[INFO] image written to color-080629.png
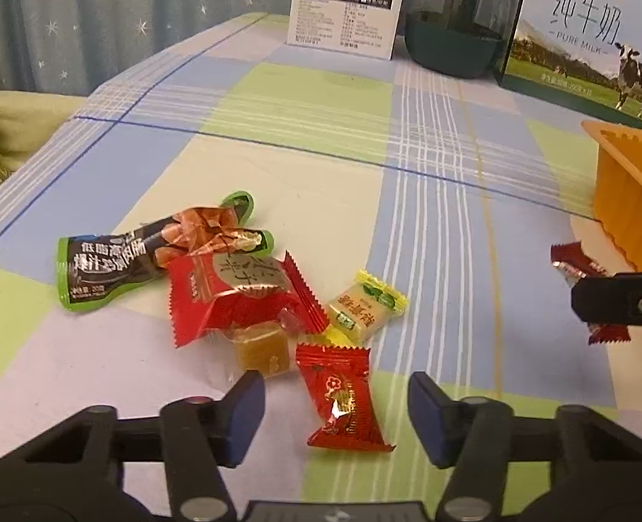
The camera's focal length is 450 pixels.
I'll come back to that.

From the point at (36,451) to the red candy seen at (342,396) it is 11.5 cm.
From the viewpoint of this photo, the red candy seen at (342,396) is 16.5 cm away.
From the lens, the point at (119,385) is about 17.6 cm away.
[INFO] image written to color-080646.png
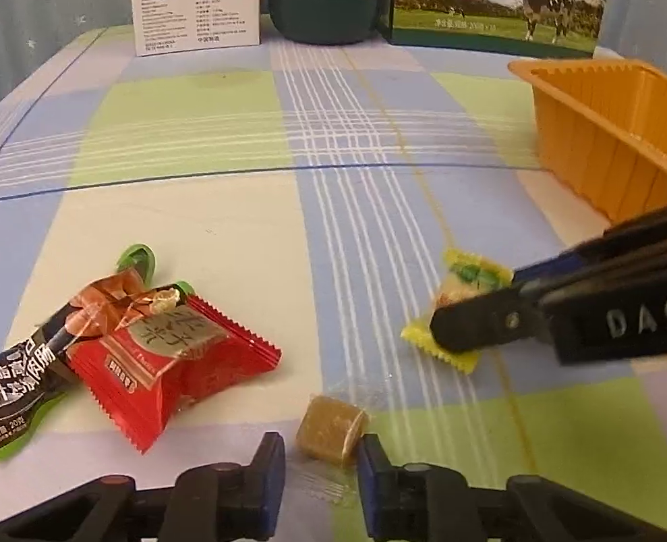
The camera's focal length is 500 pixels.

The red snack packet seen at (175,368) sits 15.8 cm from the camera.
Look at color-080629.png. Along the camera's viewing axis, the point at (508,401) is 19.0 cm out.
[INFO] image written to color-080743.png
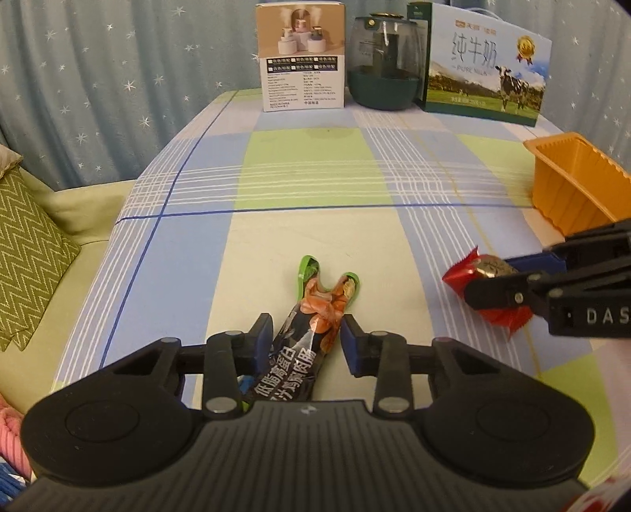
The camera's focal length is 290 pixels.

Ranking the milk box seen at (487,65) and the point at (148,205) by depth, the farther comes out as the milk box seen at (487,65).
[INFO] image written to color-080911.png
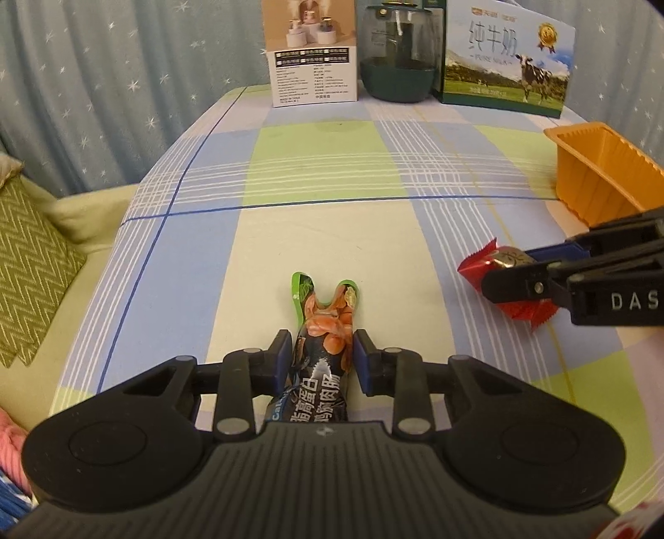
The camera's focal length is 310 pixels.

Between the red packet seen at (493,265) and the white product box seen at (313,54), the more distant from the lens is the white product box.
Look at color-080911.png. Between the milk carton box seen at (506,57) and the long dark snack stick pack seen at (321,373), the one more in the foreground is the long dark snack stick pack.
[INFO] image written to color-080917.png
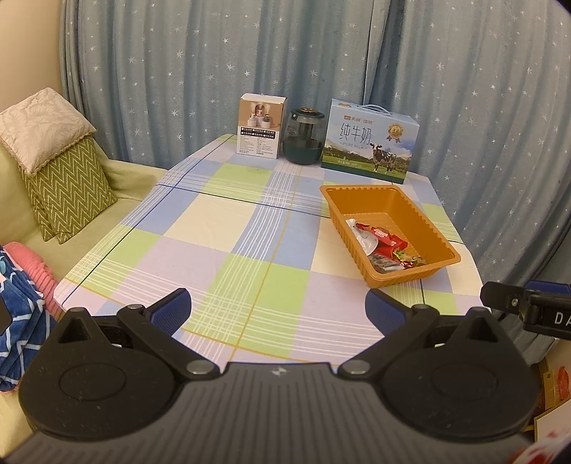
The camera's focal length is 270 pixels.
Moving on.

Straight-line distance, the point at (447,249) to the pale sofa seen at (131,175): 123.5 cm.
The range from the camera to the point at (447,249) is 44.9 cm.
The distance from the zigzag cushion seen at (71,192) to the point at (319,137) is 101.9 cm.
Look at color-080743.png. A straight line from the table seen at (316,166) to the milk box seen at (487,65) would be 38.7 cm long.
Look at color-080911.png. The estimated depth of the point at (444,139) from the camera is 33.8 cm.
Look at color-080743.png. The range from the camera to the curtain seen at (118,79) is 53.9 cm.
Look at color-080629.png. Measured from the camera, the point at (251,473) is 15.6 cm away.
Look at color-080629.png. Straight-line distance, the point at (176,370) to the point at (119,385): 2.7 cm.
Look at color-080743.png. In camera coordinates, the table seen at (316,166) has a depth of 30.9 cm.
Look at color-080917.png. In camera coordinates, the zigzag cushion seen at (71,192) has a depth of 88.0 cm.
